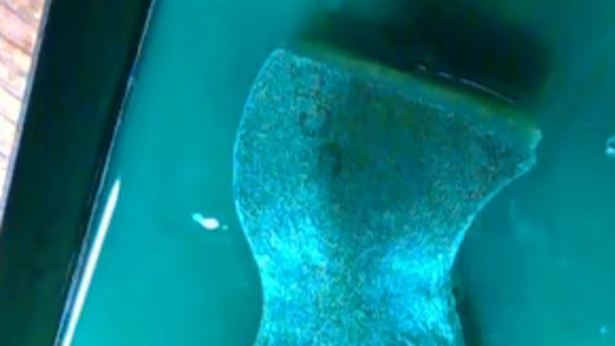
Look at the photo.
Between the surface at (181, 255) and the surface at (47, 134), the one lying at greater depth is the surface at (181, 255).
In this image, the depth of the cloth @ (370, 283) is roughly 17 cm.
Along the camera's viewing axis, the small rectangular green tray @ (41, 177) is 18 cm out.
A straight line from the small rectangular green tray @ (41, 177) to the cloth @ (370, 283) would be 8 cm long.
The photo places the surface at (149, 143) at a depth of 20 cm.
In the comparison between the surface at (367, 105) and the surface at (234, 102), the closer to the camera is the surface at (367, 105).
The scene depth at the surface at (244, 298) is 20 cm.
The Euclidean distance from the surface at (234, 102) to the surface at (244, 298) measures 6 cm.
